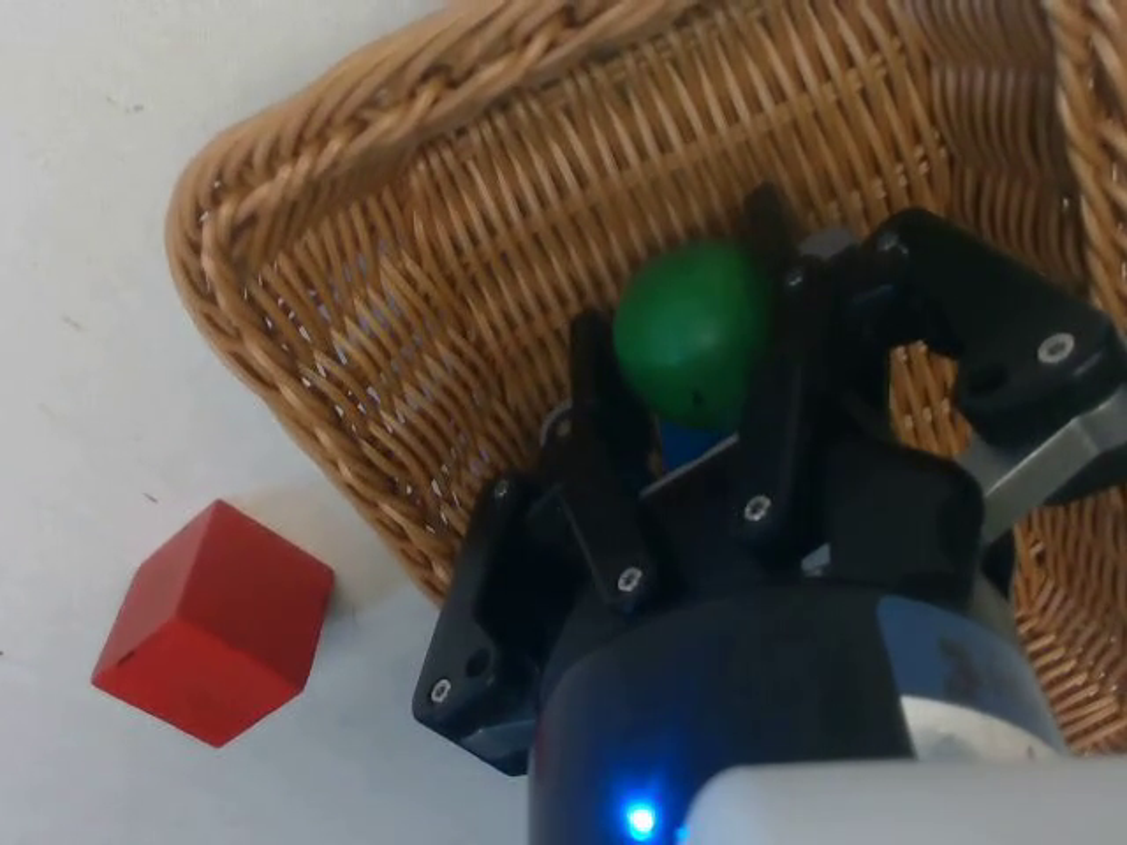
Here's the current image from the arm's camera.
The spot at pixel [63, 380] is 0 millimeters above the tabletop.
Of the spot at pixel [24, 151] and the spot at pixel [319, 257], the spot at pixel [319, 257] is higher.
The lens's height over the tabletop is 253 millimeters.
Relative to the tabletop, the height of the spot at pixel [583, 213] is 18 millimeters.
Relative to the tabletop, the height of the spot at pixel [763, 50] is 16 millimeters.
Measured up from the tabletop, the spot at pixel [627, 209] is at 18 millimeters.
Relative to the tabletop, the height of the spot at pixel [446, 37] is 62 millimeters.
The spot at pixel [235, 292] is 59 millimeters above the tabletop.
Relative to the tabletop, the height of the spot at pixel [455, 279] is 15 millimeters.
